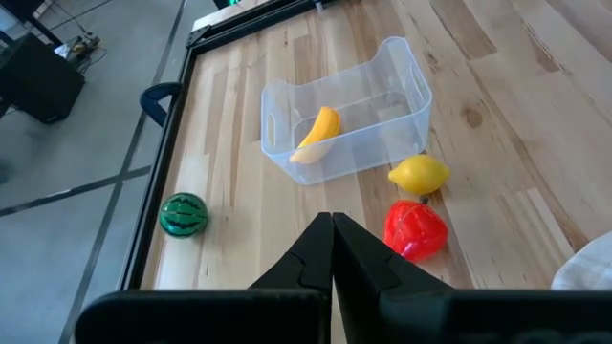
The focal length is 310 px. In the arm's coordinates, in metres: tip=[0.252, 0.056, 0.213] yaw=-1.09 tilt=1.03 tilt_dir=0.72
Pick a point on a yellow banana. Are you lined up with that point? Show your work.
Yellow banana: at (326, 127)
Spot straight below the gripper: (412, 333)
Error right in the image: about -0.061 m
Error up in the image: about 0.243 m
Image right, in the arm's axes = (cos(yaw), sin(yaw)) = (cos(-1.09), sin(-1.09)) = (0.462, -0.887)
Image up, in the arm's axes = (-sin(yaw), cos(yaw)) = (0.887, 0.462)
Move = error right * image right + error up * image up = -0.061 * (0.462, -0.887) + 0.243 * (0.887, 0.462) = (0.187, 0.166) m
Target = tip + move = (0.252, 0.056) + (0.187, 0.166) = (0.439, 0.222) m
Distance to move = sqrt(0.187^2 + 0.166^2) = 0.250 m
Lined up (within 0.02 m)? 0.250 >= 0.02, so no
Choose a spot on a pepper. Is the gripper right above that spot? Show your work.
Pepper: at (415, 227)
Spot straight below the gripper: (412, 333)
Error right in the image: about 0.022 m
Error up in the image: about 0.083 m
Image right, in the arm's axes = (cos(yaw), sin(yaw)) = (cos(-1.09), sin(-1.09)) = (0.462, -0.887)
Image up, in the arm's axes = (-sin(yaw), cos(yaw)) = (0.887, 0.462)
Move = error right * image right + error up * image up = 0.022 * (0.462, -0.887) + 0.083 * (0.887, 0.462) = (0.084, 0.019) m
Target = tip + move = (0.252, 0.056) + (0.084, 0.019) = (0.336, 0.075) m
Distance to move = sqrt(0.084^2 + 0.019^2) = 0.086 m
Lined up (within 0.02 m)? 0.086 >= 0.02, so no
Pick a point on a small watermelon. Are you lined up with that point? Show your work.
Small watermelon: at (184, 214)
Spot straight below the gripper: (412, 333)
Error right in the image: about -0.255 m
Error up in the image: about 0.145 m
Image right, in the arm's axes = (cos(yaw), sin(yaw)) = (cos(-1.09), sin(-1.09)) = (0.462, -0.887)
Image up, in the arm's axes = (-sin(yaw), cos(yaw)) = (0.887, 0.462)
Move = error right * image right + error up * image up = -0.255 * (0.462, -0.887) + 0.145 * (0.887, 0.462) = (0.011, 0.293) m
Target = tip + move = (0.252, 0.056) + (0.011, 0.293) = (0.263, 0.349) m
Distance to move = sqrt(0.011^2 + 0.293^2) = 0.293 m
Lined up (within 0.02 m)? 0.293 >= 0.02, so no
